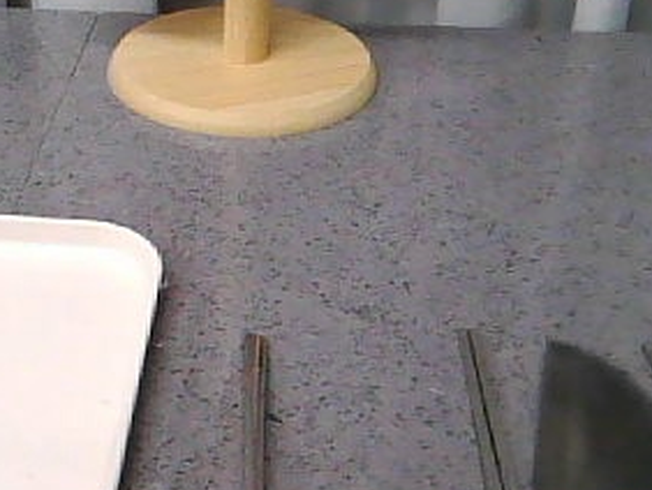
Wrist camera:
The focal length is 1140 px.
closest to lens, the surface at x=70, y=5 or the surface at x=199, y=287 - The surface at x=199, y=287
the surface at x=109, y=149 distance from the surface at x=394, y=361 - 19.8 centimeters
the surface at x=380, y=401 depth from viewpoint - 41.8 centimeters
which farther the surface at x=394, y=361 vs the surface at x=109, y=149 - The surface at x=109, y=149
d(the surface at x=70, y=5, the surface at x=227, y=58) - 14.4 centimeters
